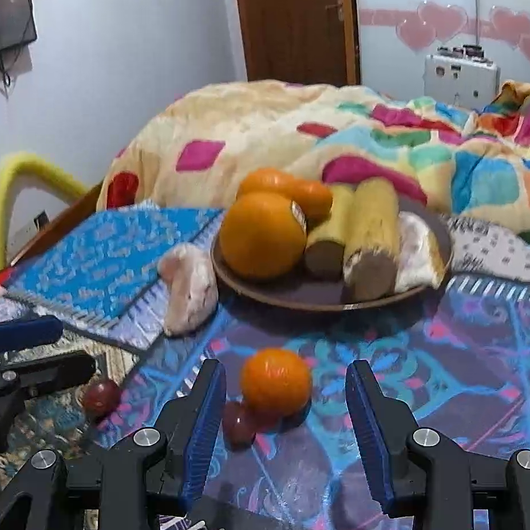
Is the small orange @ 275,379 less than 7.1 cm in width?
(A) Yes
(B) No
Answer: A
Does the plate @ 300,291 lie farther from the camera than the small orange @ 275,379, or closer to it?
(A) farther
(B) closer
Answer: A
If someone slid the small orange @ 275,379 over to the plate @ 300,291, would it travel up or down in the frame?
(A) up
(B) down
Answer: A
